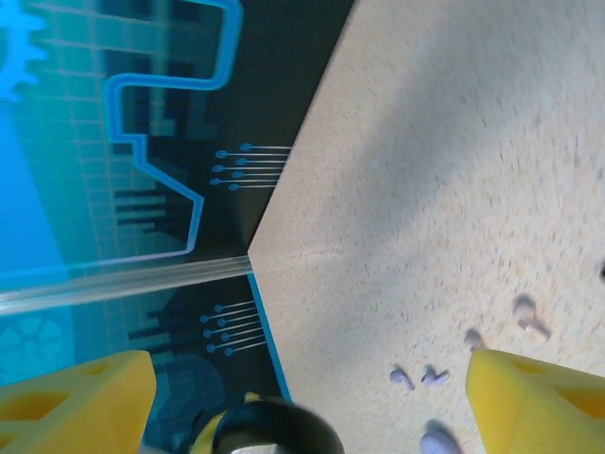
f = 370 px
What distance is the spot at (34, 329) from the camera at, in centimeters?
77.2 cm
What's the 3D distance the spot at (363, 140) to the spot at (369, 386), in centimeters?
34.4 cm
Could you estimate how far the spot at (300, 32) is from the camera, in centimeters?
47.8 cm
How far away from the viewer does the spot at (375, 131) sit, in centimeters?
45.7 cm
From this vantage point, how far off is the spot at (409, 16), in centimeters?
38.7 cm
